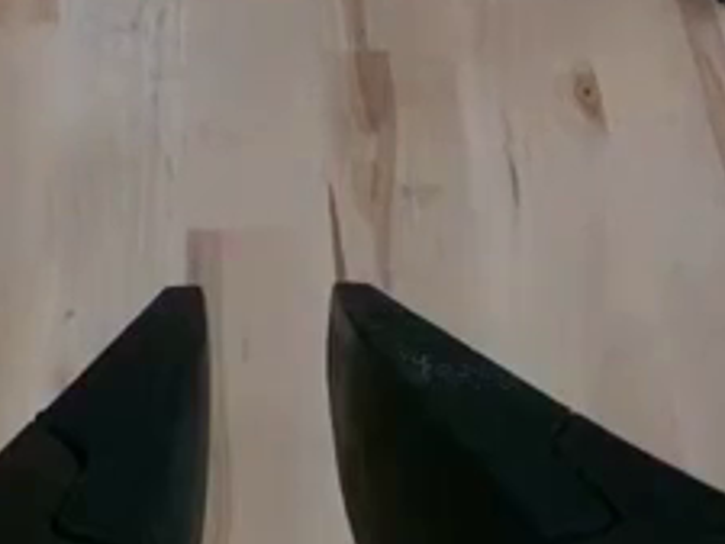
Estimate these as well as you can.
1. How far apart, point to point, are point (339, 272) and point (559, 236)? In m, please.
0.065 m
2. I'd like the distance from the camera to point (559, 236). In m, please.
0.321 m
3. Work out how far point (662, 65) is from point (285, 53). In m, please.
0.120 m
4. i need the depth for point (662, 65)
In m, please.
0.350 m
5. Does the gap between the lens and point (378, 204) exceed 0.1 m?
yes
6. Guess how far point (488, 78) is from the lens. In m, please.
0.342 m
